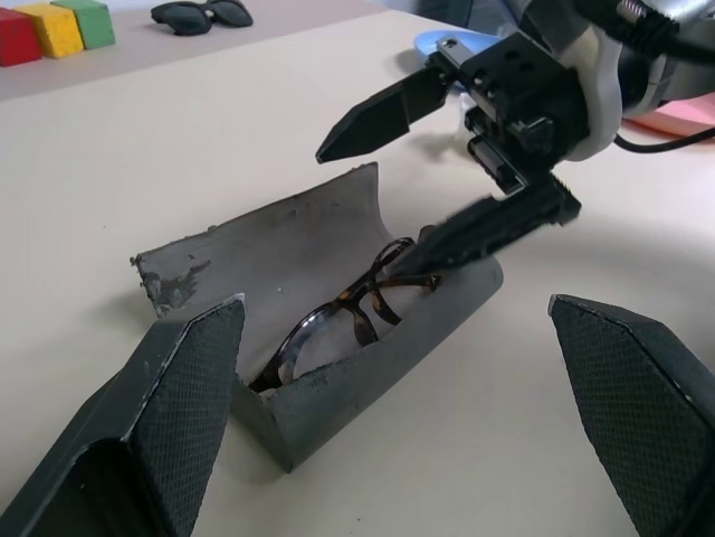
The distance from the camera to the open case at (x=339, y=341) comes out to 21.6 centimeters.
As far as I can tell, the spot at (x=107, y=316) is 21.3 centimeters from the camera.
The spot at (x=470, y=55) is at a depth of 21.1 centimeters.
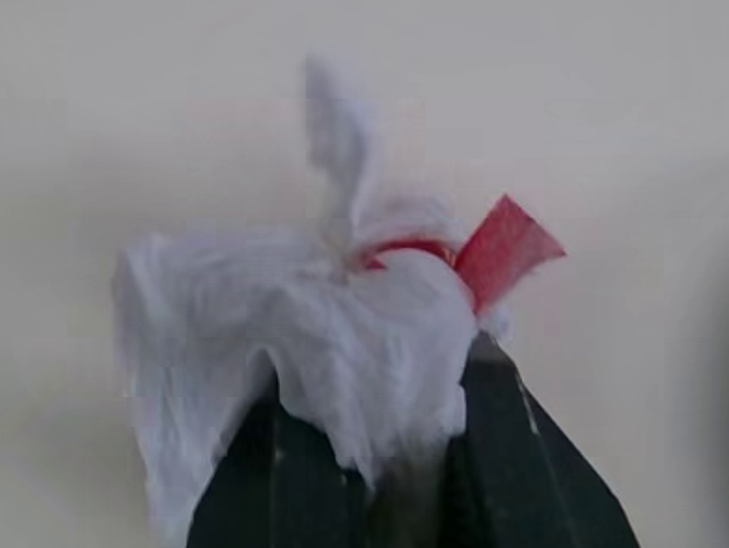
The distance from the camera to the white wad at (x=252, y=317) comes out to 7.7 centimeters.
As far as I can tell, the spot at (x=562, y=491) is 6.4 centimeters from the camera.
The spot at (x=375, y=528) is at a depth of 6.8 centimeters.
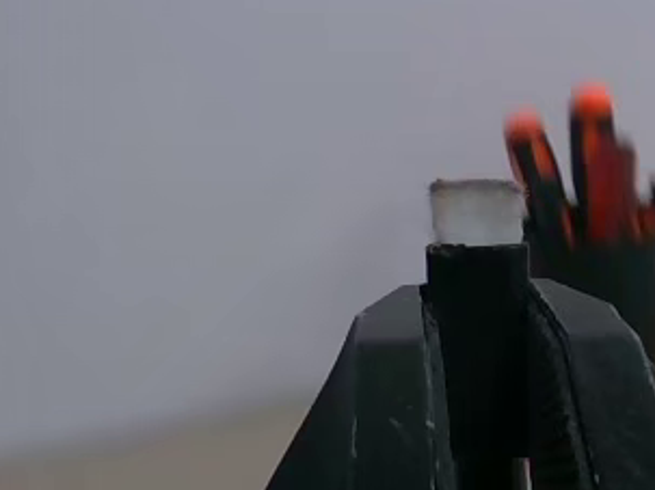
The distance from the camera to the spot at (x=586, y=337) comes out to 7.8 centimeters.
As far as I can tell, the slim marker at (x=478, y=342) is 9.1 centimeters from the camera.
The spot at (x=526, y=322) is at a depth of 9.1 centimeters.
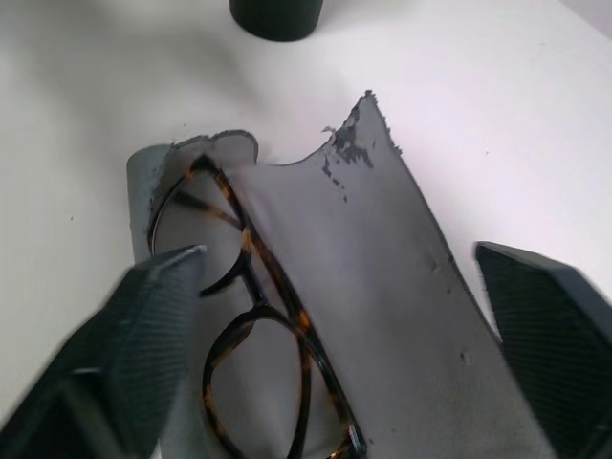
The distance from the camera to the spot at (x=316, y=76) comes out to 23.3 centimeters.
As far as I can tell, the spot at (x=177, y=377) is 8.0 centimeters from the camera.
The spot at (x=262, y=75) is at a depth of 22.6 centimeters.
